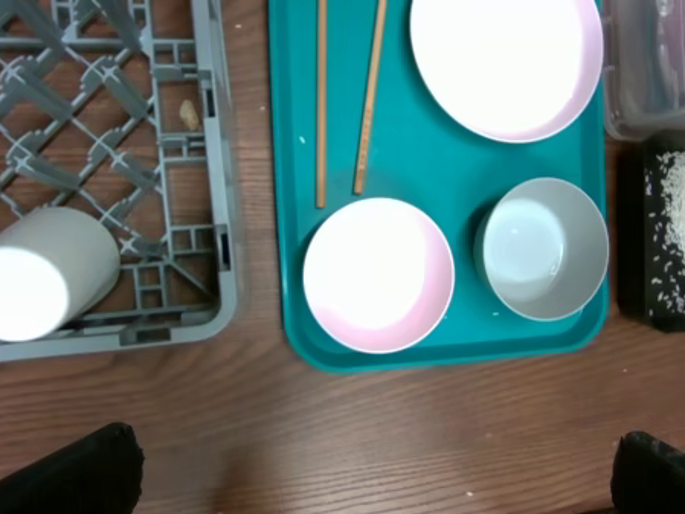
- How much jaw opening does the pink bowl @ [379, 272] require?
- 11.9 cm.
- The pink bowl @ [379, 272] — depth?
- 41.2 cm.
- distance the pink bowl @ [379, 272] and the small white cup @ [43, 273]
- 23.3 cm.
